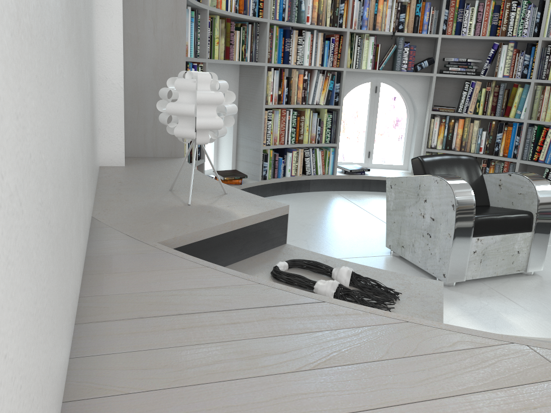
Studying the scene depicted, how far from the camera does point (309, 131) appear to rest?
508cm

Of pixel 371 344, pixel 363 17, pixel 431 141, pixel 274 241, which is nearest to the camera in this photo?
pixel 371 344

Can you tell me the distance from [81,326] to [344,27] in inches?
177

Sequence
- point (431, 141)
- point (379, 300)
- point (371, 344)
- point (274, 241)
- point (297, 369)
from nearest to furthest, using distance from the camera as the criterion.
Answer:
point (297, 369) < point (371, 344) < point (379, 300) < point (274, 241) < point (431, 141)

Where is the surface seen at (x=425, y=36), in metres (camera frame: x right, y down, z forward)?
(1.51, -1.71, 4.97)

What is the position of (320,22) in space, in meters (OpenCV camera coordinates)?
(0.44, -1.78, 4.78)

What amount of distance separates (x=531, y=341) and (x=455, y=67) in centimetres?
445

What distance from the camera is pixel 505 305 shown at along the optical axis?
114 inches

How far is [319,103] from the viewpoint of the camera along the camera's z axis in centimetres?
505

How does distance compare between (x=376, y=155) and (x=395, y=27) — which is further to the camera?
(x=376, y=155)

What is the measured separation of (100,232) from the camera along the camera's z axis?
1638 mm

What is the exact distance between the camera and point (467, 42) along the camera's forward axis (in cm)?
517

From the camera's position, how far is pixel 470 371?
100 centimetres

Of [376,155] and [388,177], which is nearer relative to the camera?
[388,177]

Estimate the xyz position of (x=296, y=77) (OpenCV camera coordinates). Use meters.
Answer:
(0.20, -1.26, 4.84)

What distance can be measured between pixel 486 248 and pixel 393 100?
2987cm

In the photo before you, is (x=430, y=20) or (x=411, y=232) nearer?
(x=411, y=232)

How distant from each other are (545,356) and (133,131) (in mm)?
2400

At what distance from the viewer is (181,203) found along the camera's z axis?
2022 mm

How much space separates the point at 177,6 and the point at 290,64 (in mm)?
2087

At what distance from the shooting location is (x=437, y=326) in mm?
1164

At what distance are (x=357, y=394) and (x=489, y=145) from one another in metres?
4.70

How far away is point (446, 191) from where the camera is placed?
3.00 m
